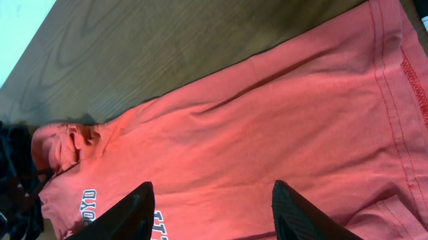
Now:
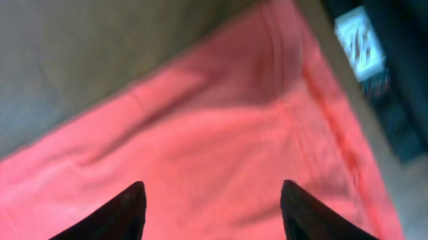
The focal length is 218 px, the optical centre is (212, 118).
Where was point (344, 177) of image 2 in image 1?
[426, 141]
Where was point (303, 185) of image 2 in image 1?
[385, 145]
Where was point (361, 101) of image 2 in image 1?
out of view
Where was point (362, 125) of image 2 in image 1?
out of view
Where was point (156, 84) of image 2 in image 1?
[270, 57]
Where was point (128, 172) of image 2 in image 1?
[233, 122]
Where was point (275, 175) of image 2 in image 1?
[360, 133]
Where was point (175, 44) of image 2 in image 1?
[291, 28]
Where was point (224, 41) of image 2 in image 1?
[332, 27]
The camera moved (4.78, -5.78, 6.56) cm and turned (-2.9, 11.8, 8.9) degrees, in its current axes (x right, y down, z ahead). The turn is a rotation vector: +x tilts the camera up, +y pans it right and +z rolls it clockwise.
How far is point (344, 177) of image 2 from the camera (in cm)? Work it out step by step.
Match in image 1: (426, 141)
Lens distortion: small
Without the rotation = (426, 141) rotated by (2.9, -11.8, -8.9) degrees = (352, 102)
Shift in y = 102 - 177 = -75 px
Pixels from centre = 102 - 118 = -16 px
Depth = (focal length * move down - pixels from centre * move ahead) / shift = (218 * (-5.78) - (-16) * 6.56) / (-75) = (-1260.04 - (-104.96)) / (-75) = -1155.08 / (-75) = 15.4 cm
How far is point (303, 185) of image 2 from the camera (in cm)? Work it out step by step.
Match in image 1: (385, 145)
Lens distortion: small
Without the rotation = (385, 145) rotated by (2.9, -11.8, -8.9) degrees = (322, 111)
Shift in y = 111 - 185 = -74 px
Pixels from centre = 111 - 118 = -7 px
Depth = (focal length * move down - pixels from centre * move ahead) / shift = (218 * (-5.78) - (-7) * 6.56) / (-74) = (-1260.04 - (-45.92)) / (-74) = -1214.12 / (-74) = 16.4 cm
